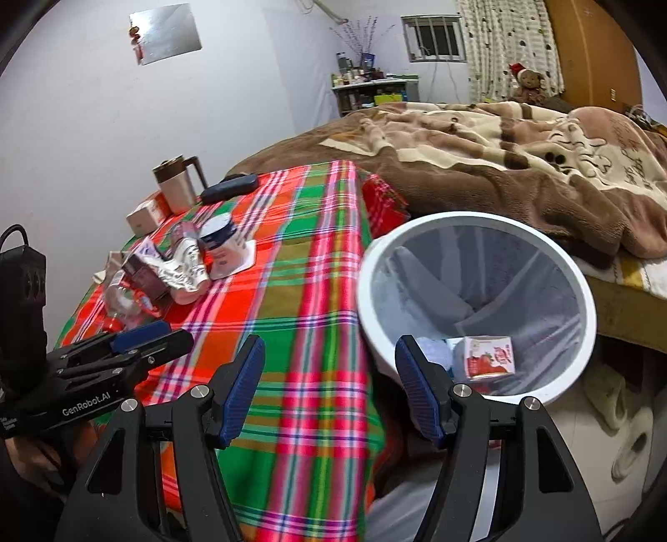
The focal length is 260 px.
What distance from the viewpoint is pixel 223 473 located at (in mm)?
130

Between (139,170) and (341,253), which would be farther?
(139,170)

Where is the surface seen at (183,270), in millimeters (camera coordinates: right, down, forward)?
(-177, -9, 284)

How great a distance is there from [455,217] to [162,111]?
1.35 meters

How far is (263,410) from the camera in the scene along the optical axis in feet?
0.55

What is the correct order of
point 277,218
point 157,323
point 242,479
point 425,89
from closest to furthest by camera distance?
point 242,479, point 157,323, point 277,218, point 425,89

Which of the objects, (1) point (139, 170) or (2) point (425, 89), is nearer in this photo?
(1) point (139, 170)

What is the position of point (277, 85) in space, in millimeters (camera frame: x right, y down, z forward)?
(-349, -1351, 1420)

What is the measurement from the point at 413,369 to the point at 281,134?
73.45 inches

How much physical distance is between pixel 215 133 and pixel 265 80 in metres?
0.57

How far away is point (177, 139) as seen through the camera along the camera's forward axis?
1.00 m

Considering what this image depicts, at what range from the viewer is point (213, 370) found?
20.1 centimetres

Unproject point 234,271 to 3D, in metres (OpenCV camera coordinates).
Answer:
(-0.114, -0.008, 0.303)

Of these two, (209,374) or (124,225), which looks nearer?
(209,374)

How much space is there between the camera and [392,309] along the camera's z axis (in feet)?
0.86

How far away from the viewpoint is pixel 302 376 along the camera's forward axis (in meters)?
0.18

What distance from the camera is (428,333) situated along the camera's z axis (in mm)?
327

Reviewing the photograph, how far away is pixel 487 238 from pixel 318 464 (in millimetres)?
305

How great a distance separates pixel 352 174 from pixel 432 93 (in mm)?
2256

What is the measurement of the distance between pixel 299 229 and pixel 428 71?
2.53 metres

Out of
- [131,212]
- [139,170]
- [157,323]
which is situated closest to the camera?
[157,323]

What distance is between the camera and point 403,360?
10.0 cm

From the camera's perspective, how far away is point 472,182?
438 mm
